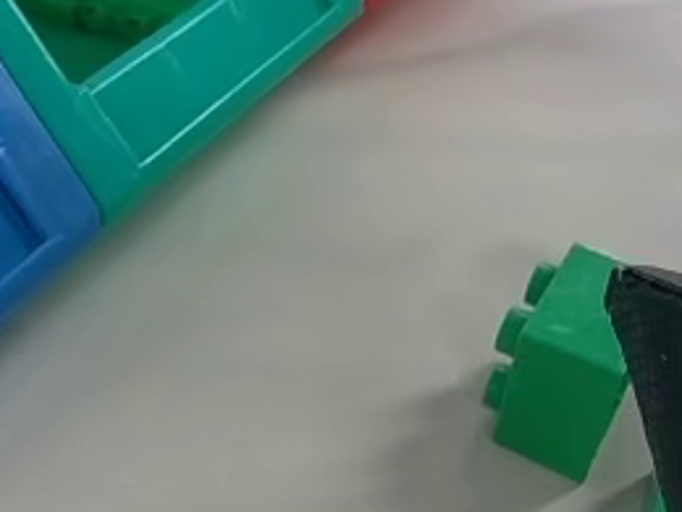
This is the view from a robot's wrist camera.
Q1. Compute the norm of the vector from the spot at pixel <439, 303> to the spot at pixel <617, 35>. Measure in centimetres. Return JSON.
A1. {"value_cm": 14.3}

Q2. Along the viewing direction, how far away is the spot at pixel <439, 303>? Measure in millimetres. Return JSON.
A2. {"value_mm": 240}

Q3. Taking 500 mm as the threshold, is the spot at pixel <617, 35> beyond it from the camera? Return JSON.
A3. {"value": false}

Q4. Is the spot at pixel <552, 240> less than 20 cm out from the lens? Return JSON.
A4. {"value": false}

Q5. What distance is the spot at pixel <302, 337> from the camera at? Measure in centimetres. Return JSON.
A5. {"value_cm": 22.7}

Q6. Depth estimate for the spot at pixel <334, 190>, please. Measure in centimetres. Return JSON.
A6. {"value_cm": 26.6}

